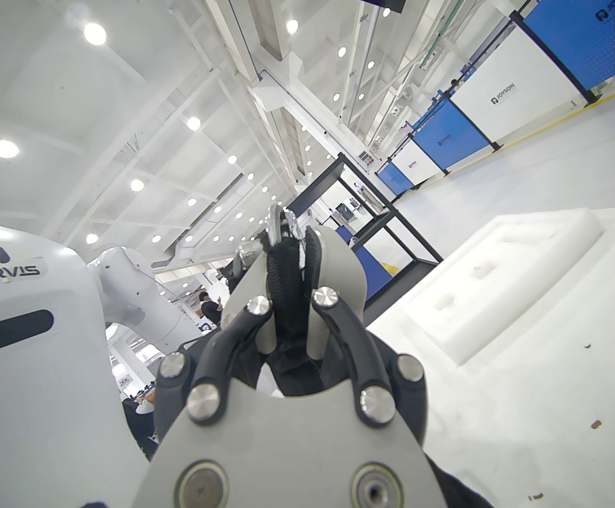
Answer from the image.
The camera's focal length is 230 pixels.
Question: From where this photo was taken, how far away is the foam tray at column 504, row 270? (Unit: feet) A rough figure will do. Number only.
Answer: 1

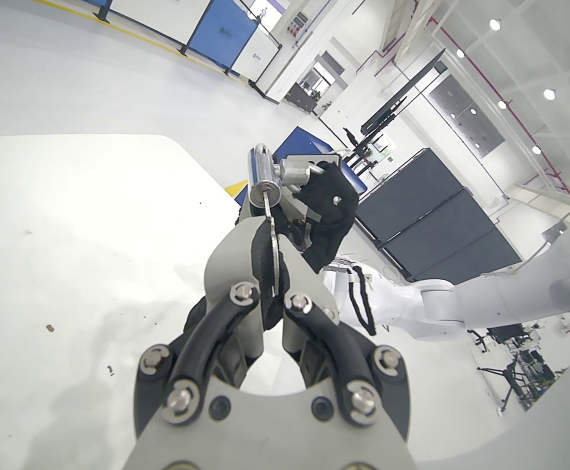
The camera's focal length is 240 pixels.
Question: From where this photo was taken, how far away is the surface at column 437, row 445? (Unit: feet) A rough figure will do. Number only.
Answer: 6

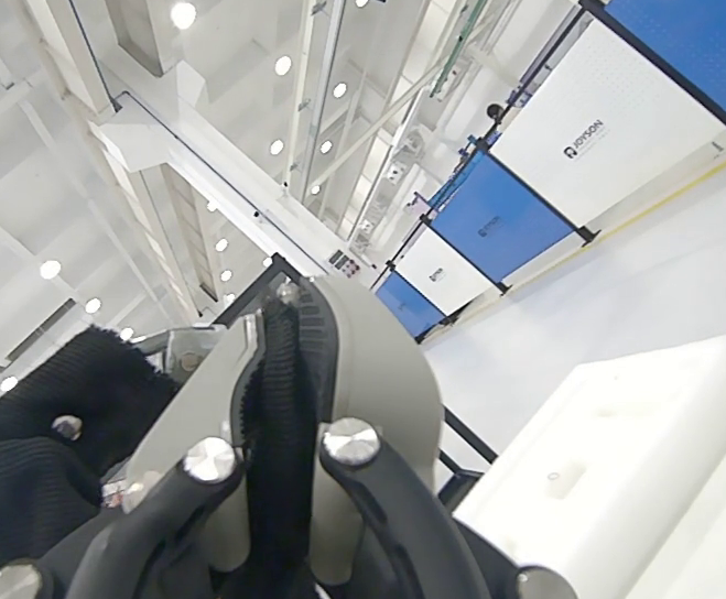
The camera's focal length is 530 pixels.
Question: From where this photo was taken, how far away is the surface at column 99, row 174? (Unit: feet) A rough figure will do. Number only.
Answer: 12

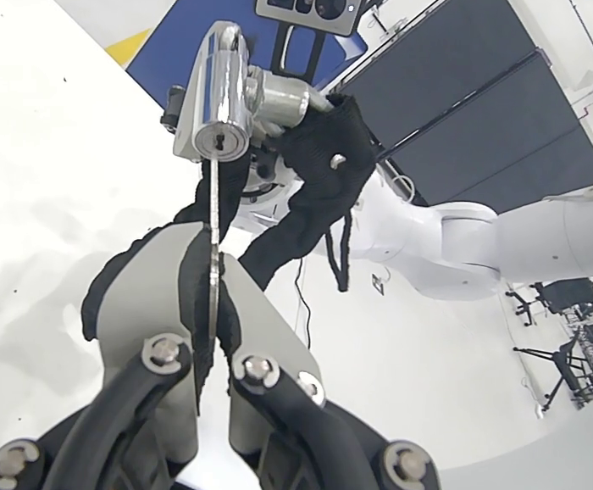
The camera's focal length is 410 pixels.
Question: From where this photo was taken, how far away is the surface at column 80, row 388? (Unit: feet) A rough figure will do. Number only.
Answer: 1

